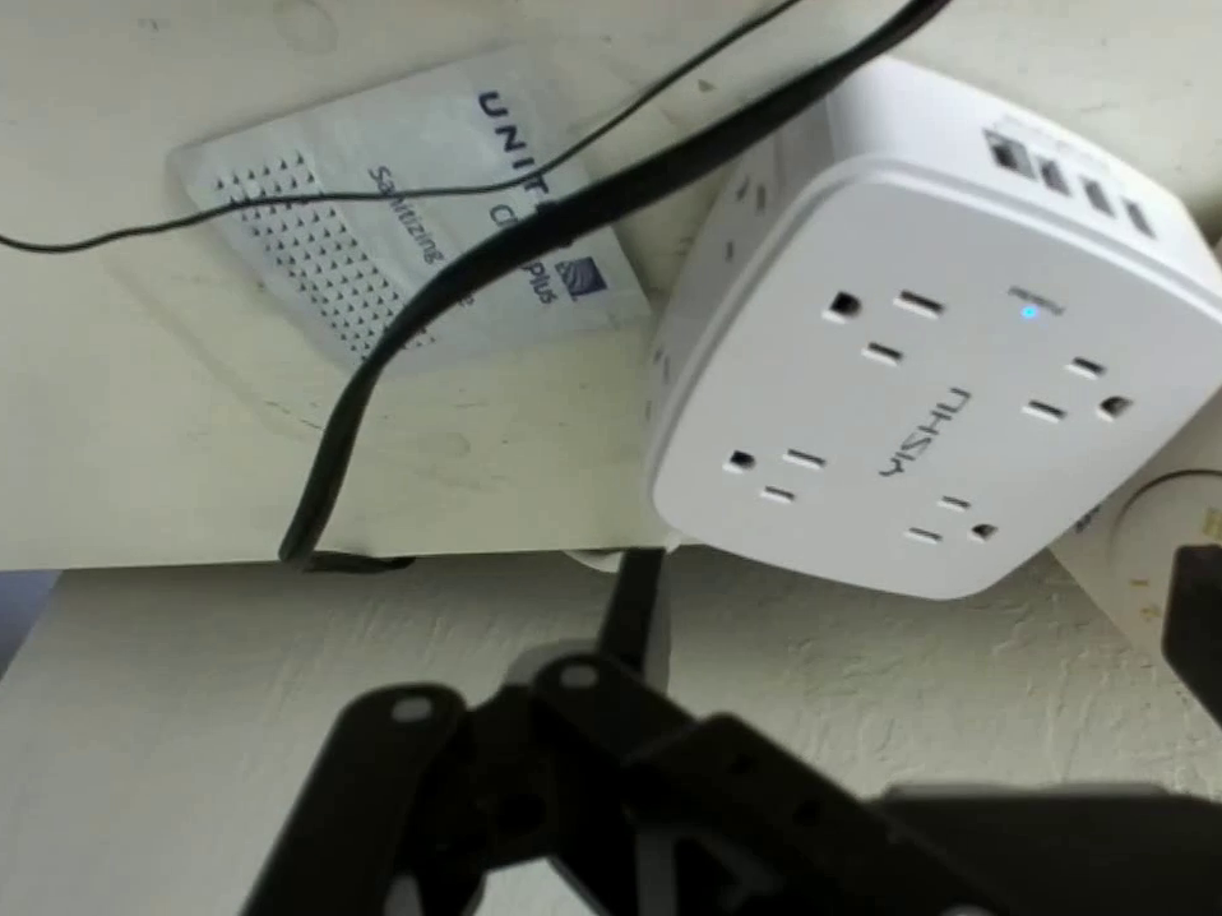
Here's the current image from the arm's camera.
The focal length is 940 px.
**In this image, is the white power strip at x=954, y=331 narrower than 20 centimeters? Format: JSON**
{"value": true}

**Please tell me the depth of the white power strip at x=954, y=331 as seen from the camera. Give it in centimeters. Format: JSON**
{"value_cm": 17.0}

